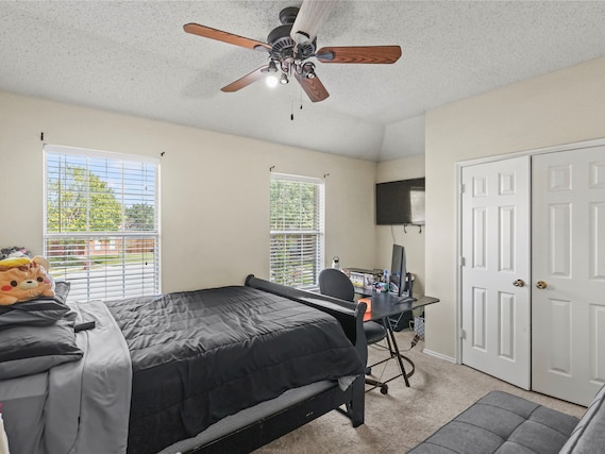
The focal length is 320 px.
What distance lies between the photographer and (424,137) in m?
3.99

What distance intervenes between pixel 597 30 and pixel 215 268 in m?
3.63

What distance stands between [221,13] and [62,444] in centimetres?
236

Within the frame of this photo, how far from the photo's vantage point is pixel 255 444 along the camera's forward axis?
1.84 m

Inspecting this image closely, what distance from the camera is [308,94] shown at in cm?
238

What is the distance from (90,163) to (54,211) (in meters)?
0.51

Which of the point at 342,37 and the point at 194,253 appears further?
the point at 194,253

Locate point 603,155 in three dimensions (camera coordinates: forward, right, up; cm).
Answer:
(254, 226, 54)

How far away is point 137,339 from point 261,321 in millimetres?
780

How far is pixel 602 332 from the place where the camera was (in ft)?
8.38

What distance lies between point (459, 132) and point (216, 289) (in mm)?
2953

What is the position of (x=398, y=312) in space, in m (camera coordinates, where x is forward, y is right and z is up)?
(2.62, 0.76, -0.68)

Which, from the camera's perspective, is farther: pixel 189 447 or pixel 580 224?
pixel 580 224

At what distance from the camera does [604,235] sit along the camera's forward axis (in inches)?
100

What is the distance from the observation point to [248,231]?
3777 mm

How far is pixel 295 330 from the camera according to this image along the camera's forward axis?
84.0 inches

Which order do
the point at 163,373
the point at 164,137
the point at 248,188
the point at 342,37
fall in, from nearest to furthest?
the point at 163,373 → the point at 342,37 → the point at 164,137 → the point at 248,188

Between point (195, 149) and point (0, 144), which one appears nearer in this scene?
point (0, 144)

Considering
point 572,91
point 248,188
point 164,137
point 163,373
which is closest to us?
point 163,373

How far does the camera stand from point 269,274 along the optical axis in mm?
3975

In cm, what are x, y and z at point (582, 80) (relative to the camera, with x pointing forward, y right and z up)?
(262, 217, 114)

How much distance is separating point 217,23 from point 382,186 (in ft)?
11.5

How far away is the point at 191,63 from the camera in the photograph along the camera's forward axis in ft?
8.32
